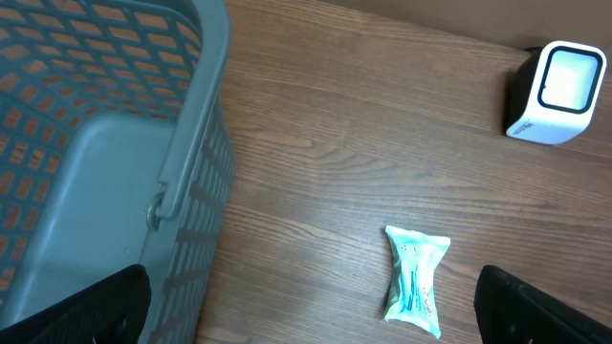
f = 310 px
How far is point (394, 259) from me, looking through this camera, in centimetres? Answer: Around 43.0 cm
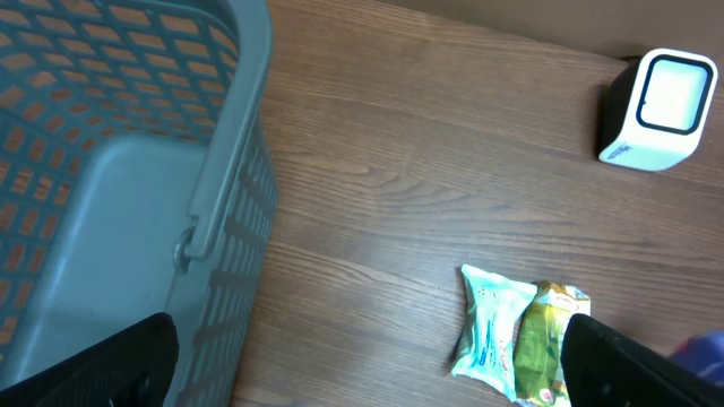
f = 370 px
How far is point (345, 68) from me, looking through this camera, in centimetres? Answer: Around 51.3 cm
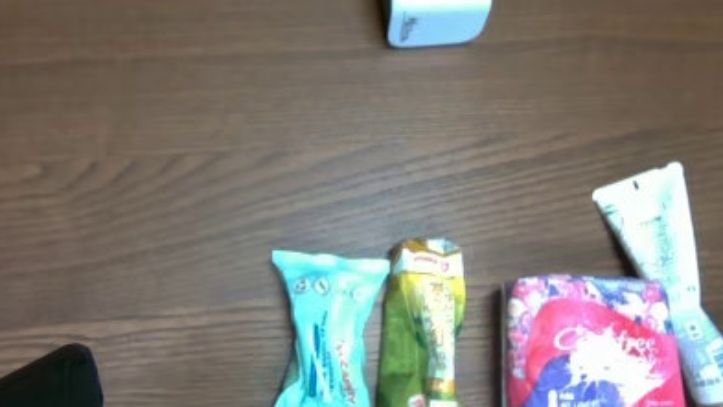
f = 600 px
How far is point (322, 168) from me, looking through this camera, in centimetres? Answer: Around 49.9 cm
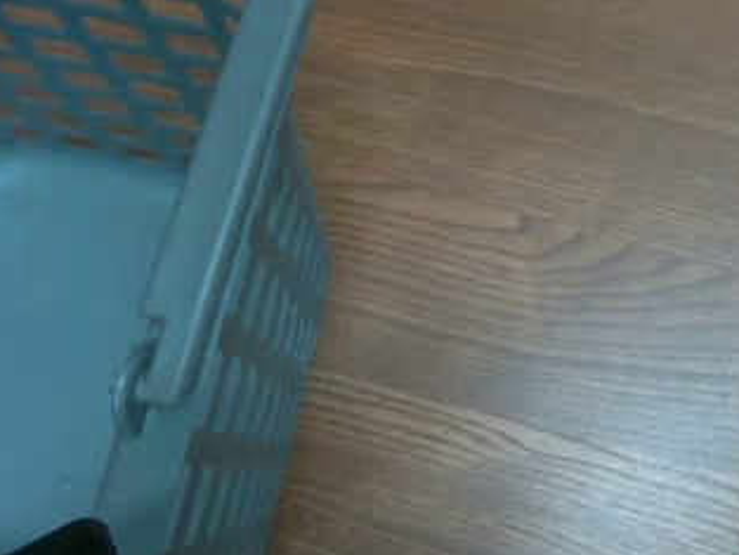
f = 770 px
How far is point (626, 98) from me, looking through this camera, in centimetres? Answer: Around 47.6 cm
